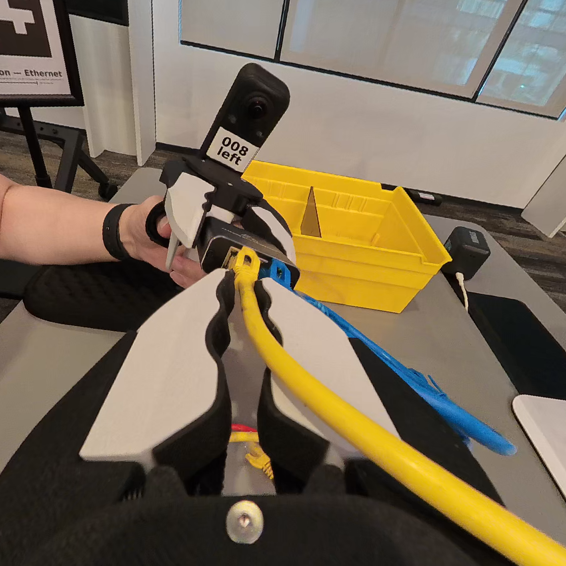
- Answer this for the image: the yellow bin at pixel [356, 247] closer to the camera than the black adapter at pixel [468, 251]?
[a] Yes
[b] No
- a
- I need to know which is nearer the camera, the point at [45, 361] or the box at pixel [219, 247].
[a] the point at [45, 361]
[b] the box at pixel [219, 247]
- b
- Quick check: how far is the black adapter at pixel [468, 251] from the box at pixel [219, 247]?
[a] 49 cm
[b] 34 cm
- a
